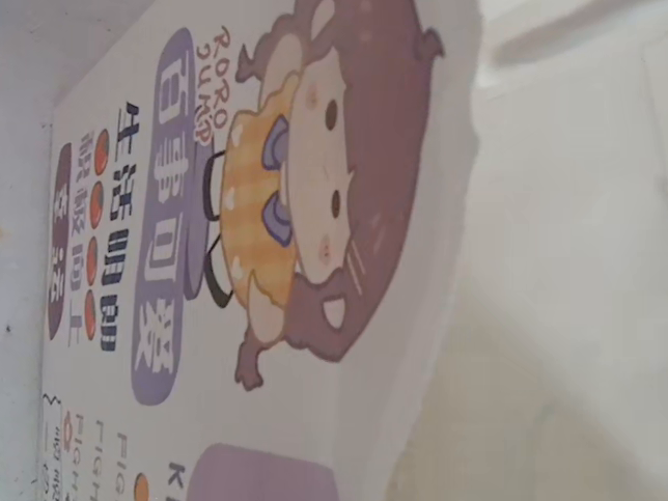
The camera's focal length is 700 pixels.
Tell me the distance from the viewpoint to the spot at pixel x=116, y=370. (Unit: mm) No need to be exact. It's 189mm away.
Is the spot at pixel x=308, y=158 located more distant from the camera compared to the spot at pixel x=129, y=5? no
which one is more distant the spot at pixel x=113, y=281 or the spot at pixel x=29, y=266 It would be the spot at pixel x=29, y=266.
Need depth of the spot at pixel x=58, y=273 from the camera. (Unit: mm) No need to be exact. It's 273mm away.
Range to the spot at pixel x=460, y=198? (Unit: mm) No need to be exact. I'd estimate 76mm.
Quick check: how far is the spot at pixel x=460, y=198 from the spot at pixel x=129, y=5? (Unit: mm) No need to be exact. Somewhere around 313mm.
